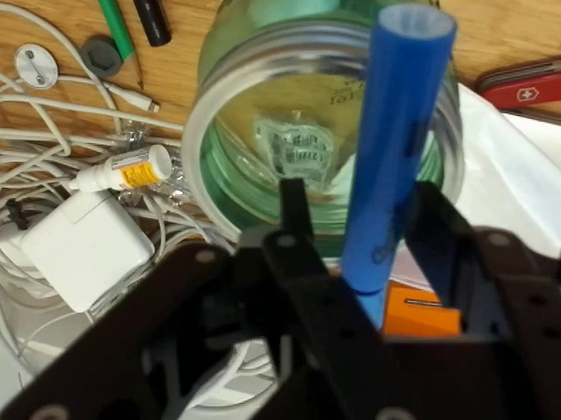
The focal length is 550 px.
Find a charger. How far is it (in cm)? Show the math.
Pixel: (85, 246)
Endpoints: (46, 278), (128, 214)
Size in pixels = √((128 - 46)² + (278 - 214)²) = 104 px
True size ≈ 7.7 cm
Depth = focal length · true size / size in pixels = 550 · 7.7 / 104 = 40.7 cm
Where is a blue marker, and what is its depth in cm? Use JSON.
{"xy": [413, 32], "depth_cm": 12.1}
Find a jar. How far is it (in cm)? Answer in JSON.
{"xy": [267, 39], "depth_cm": 15.6}
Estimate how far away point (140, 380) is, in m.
0.088
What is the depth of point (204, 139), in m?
0.173
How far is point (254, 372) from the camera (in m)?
0.441
